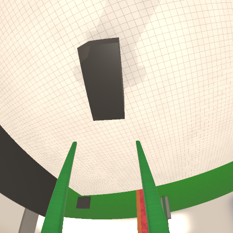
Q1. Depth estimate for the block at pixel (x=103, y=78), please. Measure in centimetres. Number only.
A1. 15.0

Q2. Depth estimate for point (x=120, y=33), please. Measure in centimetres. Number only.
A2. 16.8

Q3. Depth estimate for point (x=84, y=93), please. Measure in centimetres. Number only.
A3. 22.7

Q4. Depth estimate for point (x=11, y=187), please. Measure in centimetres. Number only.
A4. 39.1

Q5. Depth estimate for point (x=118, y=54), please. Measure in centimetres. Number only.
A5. 13.3

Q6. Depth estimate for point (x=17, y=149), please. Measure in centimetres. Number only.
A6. 48.8

